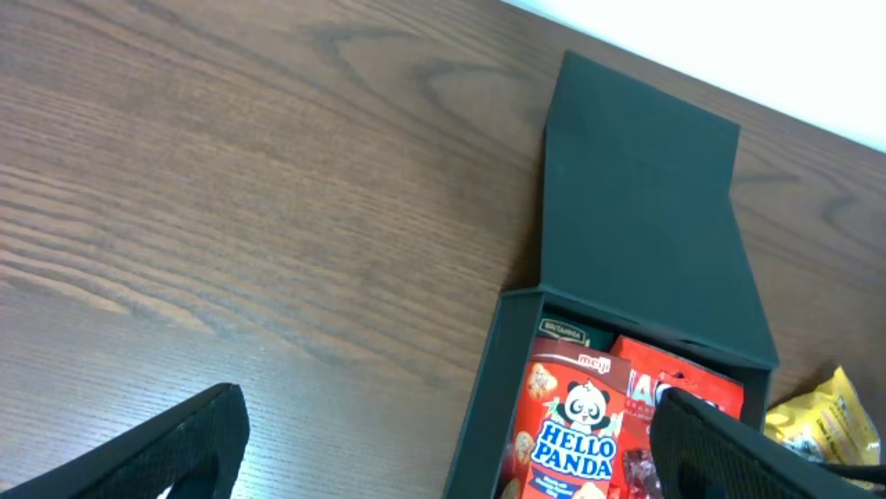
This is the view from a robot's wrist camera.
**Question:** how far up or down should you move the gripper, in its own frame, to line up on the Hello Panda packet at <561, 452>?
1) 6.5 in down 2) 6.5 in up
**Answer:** 1

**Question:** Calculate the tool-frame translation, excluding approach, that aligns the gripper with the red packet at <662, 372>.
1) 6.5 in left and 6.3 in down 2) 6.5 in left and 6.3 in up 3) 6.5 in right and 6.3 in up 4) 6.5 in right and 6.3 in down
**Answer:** 4

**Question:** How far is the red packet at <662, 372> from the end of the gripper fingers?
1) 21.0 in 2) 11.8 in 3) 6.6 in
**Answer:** 2

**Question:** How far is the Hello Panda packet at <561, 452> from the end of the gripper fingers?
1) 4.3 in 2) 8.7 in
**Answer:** 2

